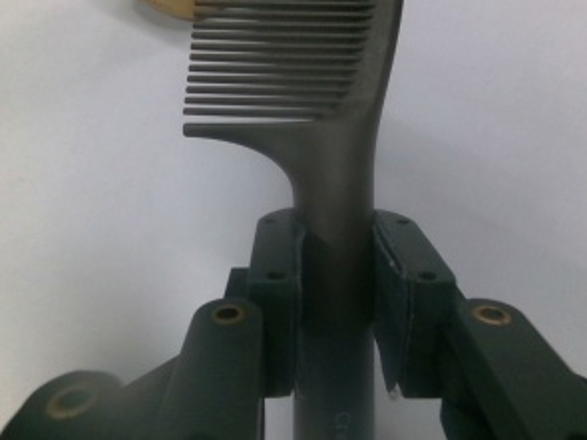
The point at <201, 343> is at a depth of 6.3 cm.
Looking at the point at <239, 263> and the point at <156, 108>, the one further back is the point at <156, 108>.
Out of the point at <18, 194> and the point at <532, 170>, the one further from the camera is the point at <18, 194>.
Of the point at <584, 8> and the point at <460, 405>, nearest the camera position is the point at <460, 405>.
